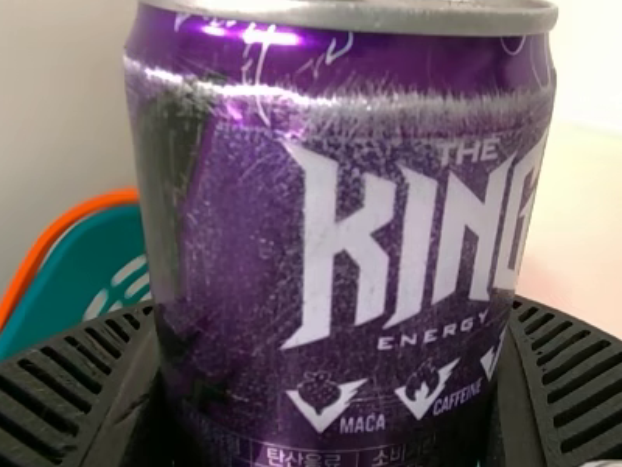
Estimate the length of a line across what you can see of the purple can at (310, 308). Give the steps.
True size ≈ 5.1 cm
Edge pixels: (155, 304), (507, 314)
Size in the image = √((507 − 155)² + (314 − 304)²) = 352 px
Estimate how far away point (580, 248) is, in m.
0.409
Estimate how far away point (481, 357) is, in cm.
9.0
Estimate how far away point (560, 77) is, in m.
0.413
